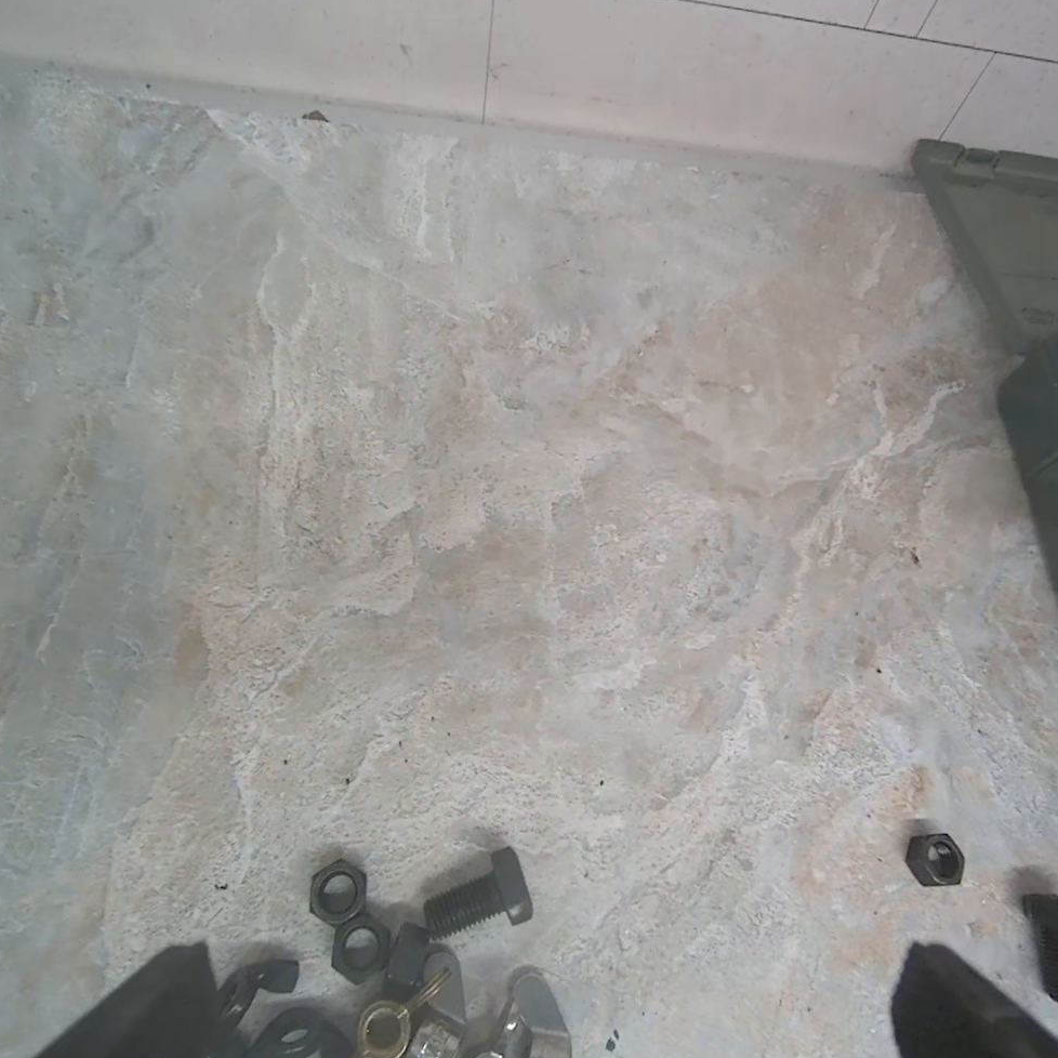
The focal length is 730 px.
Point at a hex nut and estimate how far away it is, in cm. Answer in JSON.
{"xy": [931, 850], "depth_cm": 33.6}
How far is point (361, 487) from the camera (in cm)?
35.8
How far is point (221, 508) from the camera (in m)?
0.342
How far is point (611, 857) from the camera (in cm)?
31.2
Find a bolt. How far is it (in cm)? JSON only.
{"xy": [492, 895], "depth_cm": 28.6}
